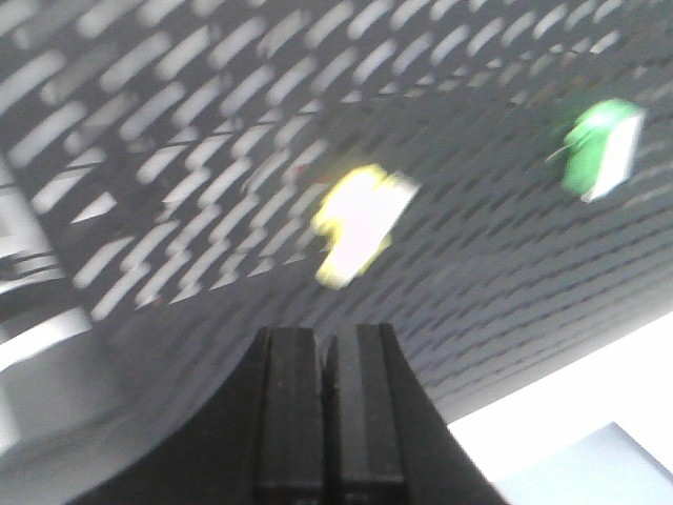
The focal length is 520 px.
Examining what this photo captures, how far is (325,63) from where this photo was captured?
18.9cm

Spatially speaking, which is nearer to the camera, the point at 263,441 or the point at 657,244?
the point at 263,441

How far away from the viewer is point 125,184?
7.20 inches

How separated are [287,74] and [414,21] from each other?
2.06 inches

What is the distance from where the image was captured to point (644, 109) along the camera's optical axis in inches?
10.31

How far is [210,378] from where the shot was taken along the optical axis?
0.24m

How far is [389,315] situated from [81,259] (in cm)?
14.4

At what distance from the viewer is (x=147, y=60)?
0.17m

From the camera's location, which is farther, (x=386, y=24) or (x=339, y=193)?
(x=339, y=193)

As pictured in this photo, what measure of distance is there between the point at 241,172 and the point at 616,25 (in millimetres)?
180

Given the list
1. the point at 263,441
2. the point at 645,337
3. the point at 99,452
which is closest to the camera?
the point at 263,441

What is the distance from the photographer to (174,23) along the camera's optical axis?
166mm

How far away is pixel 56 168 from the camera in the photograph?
0.563 feet

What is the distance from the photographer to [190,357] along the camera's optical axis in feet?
0.74

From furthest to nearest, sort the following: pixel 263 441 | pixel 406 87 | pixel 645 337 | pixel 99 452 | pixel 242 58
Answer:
1. pixel 645 337
2. pixel 99 452
3. pixel 406 87
4. pixel 242 58
5. pixel 263 441

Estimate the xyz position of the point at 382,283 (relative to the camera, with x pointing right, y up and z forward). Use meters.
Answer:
(0.028, -0.026, 0.248)

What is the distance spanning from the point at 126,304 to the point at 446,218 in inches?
5.70

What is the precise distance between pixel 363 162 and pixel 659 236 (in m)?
0.21

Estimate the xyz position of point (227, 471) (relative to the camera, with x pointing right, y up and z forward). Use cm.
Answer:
(-1.2, -3.1, 6.6)

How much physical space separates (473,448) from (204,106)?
0.861 ft

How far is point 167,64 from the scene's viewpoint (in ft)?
0.56

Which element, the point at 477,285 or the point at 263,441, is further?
the point at 477,285

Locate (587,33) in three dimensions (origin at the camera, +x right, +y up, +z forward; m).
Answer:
(0.115, 0.086, 0.228)
